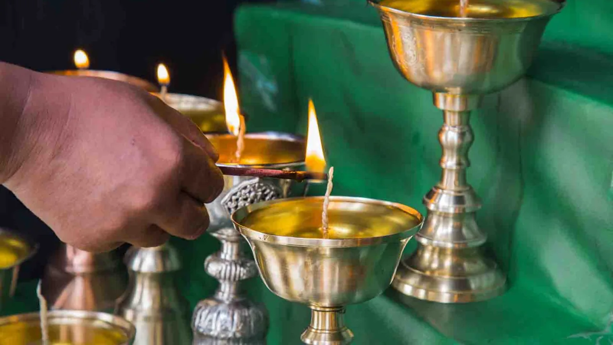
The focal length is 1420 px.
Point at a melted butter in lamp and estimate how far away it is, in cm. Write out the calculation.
Location: (337, 219)
Endpoints: (242, 220), (418, 220)
Apparent size = 418 - 242 = 176 px
True size ≈ 7.8 cm
Distance from the camera = focal length × true size / apparent size = 1420 × 7.8 / 176 = 62.9 cm
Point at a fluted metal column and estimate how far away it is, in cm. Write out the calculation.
Location: (451, 224)
Endpoints: (448, 301), (457, 95)
Apparent size = √((457 - 448)² + (301 - 95)²) = 206 px
True size ≈ 10.2 cm
Distance from the camera = focal length × true size / apparent size = 1420 × 10.2 / 206 = 70.3 cm
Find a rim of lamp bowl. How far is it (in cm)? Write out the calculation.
Location: (322, 240)
Endpoints: (234, 226), (422, 224)
Apparent size = √((422 - 234)² + (226 - 224)²) = 188 px
True size ≈ 7.6 cm
Distance from the camera = focal length × true size / apparent size = 1420 × 7.6 / 188 = 57.4 cm
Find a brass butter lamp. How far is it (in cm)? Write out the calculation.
Location: (105, 74)
Endpoints: (48, 72), (157, 88)
Apparent size = √((157 - 48)² + (88 - 72)²) = 110 px
True size ≈ 6.6 cm
Distance from the camera = focal length × true size / apparent size = 1420 × 6.6 / 110 = 85.2 cm
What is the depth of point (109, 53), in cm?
96.9
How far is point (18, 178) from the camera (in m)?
0.590
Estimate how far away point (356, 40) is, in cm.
84.7
